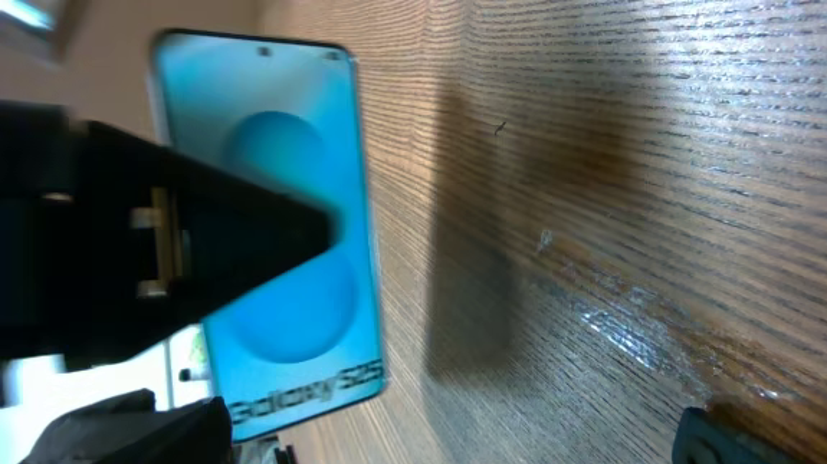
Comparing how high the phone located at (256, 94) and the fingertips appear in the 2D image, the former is higher.
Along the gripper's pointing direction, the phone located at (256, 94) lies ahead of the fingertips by 0.094 m.
